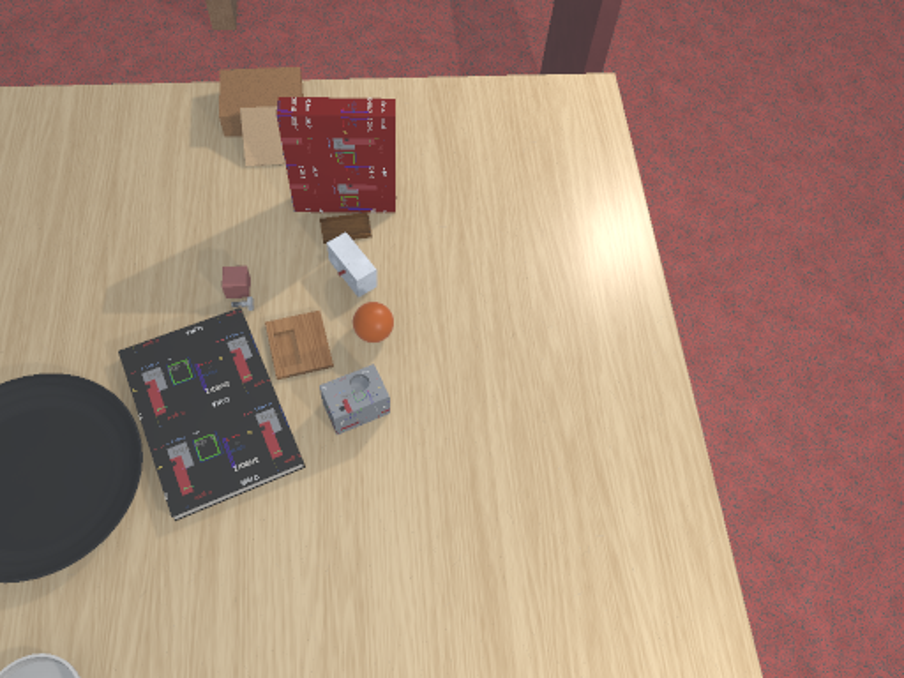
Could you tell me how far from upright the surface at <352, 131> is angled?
0 deg.
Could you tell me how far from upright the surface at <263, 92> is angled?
90 deg.
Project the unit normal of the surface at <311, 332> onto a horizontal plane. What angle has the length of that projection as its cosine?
90 deg.
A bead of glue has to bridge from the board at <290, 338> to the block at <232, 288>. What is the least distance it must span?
5.0 centimeters.
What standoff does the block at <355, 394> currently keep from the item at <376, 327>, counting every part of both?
4.9 centimeters.
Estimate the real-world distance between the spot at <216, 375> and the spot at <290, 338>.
11.3 centimeters.
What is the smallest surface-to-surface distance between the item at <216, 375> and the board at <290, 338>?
0.8 centimeters.
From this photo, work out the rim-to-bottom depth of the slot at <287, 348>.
0.7 centimeters.
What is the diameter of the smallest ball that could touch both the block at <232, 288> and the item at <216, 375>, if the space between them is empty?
2.5 centimeters.
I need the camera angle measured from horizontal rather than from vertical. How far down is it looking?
62 deg.
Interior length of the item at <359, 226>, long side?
7.0 centimeters.
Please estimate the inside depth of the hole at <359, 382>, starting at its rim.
0.8 centimeters.
